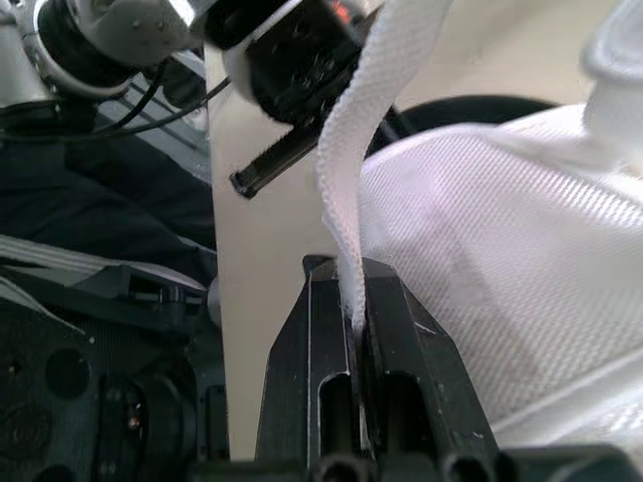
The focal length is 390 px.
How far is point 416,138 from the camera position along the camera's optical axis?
4.92 inches

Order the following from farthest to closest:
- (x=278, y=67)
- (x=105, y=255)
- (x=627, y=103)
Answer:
1. (x=105, y=255)
2. (x=278, y=67)
3. (x=627, y=103)

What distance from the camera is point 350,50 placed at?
0.134 meters

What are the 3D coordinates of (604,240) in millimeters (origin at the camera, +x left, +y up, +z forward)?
(-64, 1, 89)

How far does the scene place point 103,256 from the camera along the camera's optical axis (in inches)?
29.59

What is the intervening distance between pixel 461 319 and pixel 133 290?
2.203ft

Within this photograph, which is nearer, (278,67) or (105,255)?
(278,67)

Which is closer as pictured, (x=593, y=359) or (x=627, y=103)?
(x=593, y=359)

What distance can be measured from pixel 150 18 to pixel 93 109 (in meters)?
0.113

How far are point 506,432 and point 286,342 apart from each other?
0.042 m

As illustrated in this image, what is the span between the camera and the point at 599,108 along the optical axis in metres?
0.098

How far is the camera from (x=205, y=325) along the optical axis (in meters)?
0.385

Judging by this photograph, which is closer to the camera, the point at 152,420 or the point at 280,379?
the point at 280,379

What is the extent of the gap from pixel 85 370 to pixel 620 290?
10.87 inches

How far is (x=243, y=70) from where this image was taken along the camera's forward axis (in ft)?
0.482

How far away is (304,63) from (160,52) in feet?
0.418

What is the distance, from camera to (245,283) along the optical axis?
236 millimetres

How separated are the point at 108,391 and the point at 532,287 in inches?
10.80

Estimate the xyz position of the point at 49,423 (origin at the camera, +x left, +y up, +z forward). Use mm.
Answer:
(151, -99, 214)

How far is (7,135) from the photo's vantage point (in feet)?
0.853

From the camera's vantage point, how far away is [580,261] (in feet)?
0.286

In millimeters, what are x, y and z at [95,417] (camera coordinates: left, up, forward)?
(142, -108, 242)

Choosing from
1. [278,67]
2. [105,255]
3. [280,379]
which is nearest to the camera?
[280,379]
